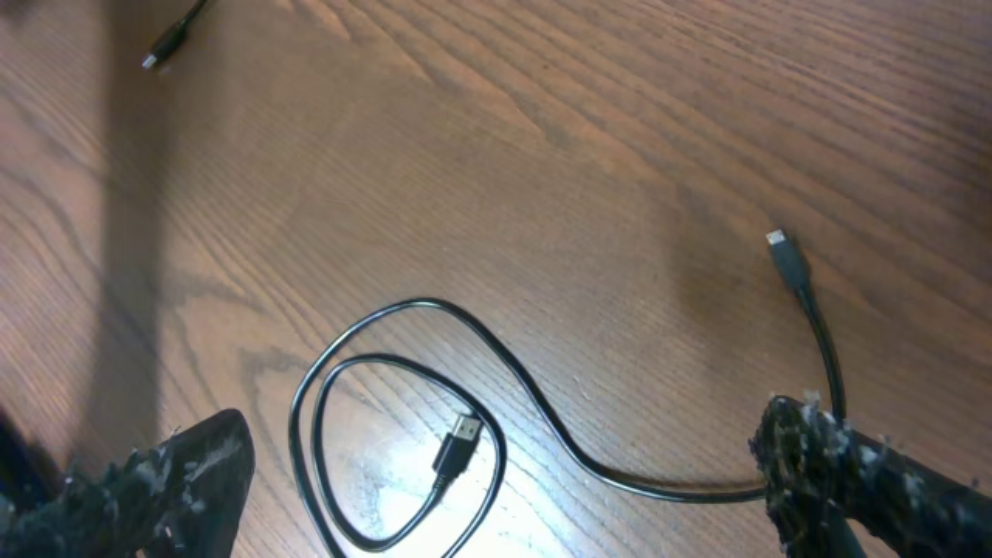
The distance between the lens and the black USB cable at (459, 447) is 27 cm.
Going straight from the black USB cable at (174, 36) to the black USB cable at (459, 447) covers 39 cm.
